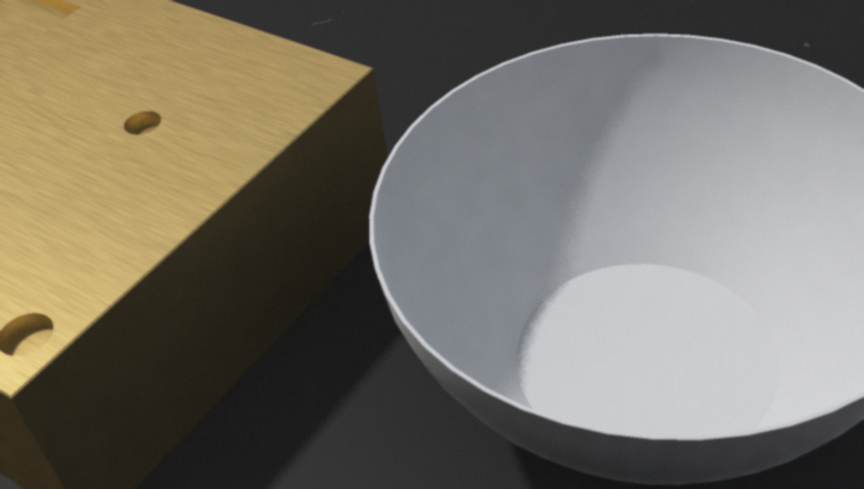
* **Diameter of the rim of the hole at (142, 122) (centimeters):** 1.3
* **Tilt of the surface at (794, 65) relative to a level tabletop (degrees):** 83
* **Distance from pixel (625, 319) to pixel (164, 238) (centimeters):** 15.1
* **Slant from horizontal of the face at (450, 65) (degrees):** 0
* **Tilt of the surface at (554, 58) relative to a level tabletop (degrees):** 84
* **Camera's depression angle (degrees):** 45
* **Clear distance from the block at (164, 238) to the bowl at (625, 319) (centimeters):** 3.7
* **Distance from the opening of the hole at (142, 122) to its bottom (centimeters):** 0.6
